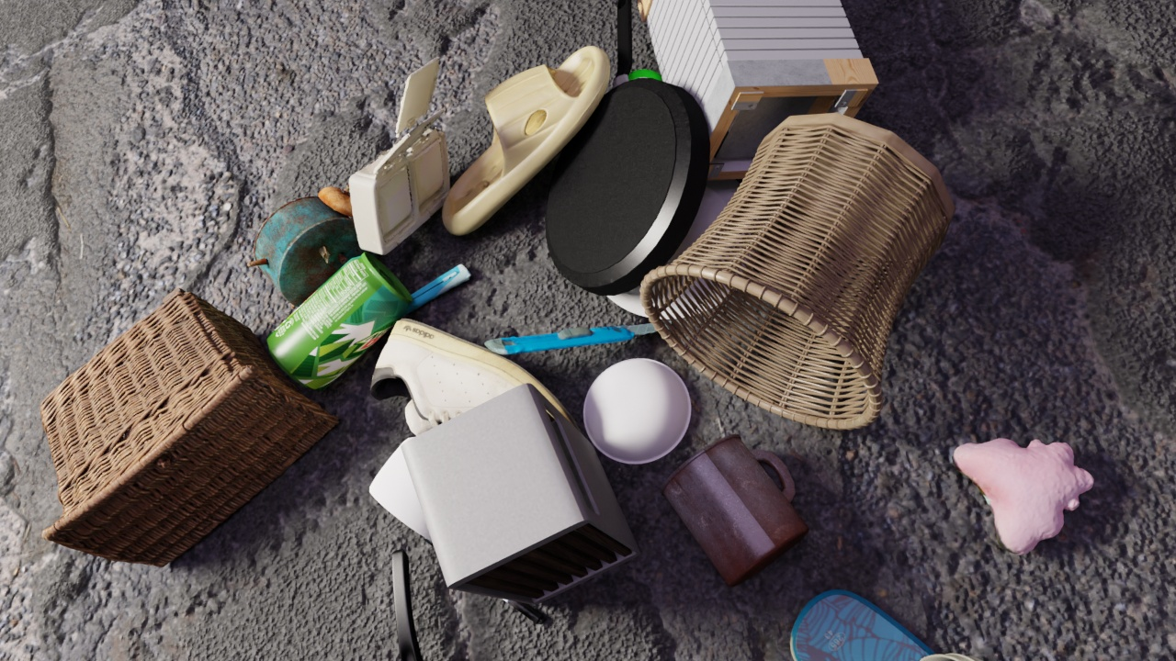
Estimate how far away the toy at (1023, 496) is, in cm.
72.0
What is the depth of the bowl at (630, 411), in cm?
83.2
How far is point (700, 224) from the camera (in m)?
0.89
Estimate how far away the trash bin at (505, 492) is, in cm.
72.3
